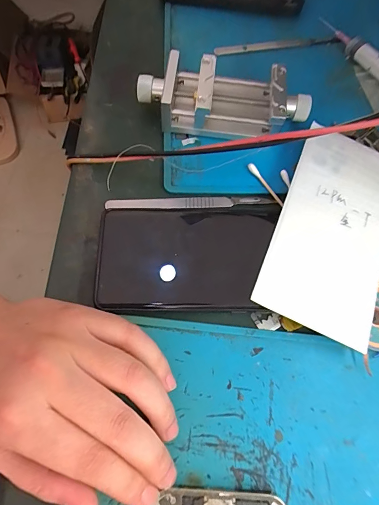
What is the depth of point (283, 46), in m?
0.32
